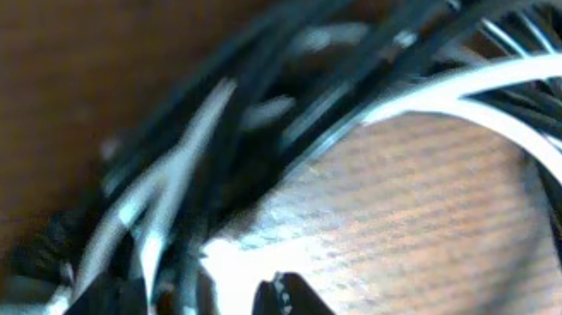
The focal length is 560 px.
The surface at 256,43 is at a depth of 9 centimeters.
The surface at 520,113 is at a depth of 10 centimeters.
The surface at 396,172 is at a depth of 11 centimeters.
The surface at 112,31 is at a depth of 8 centimeters.
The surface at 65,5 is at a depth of 8 centimeters.
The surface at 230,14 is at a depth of 9 centimeters.
